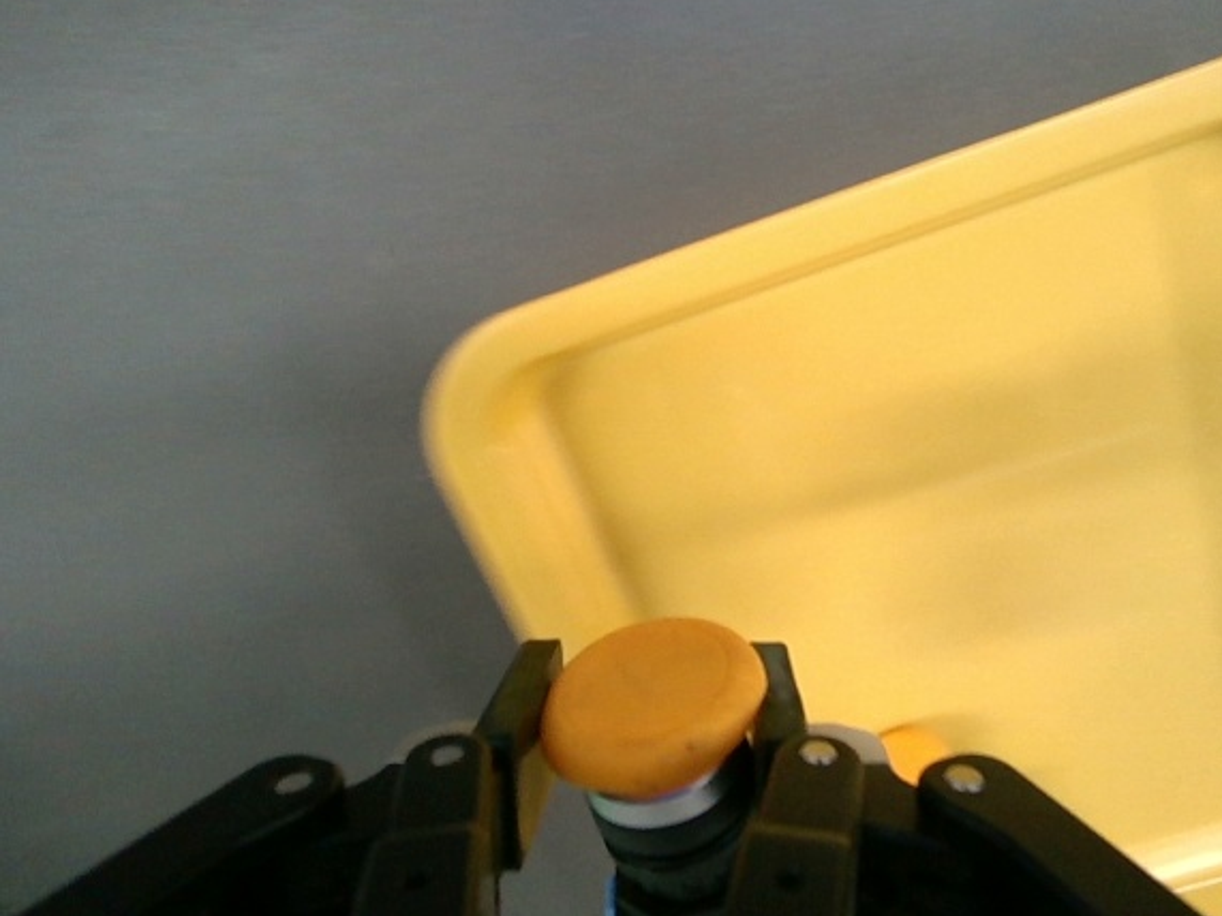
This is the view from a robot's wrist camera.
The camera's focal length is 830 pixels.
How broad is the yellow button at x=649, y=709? Around 1.5 inches.
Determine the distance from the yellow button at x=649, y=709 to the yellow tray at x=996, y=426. Around 6.5 inches.
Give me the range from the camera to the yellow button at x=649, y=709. Around 5.1 inches.
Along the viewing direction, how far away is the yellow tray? Around 10.0 inches.
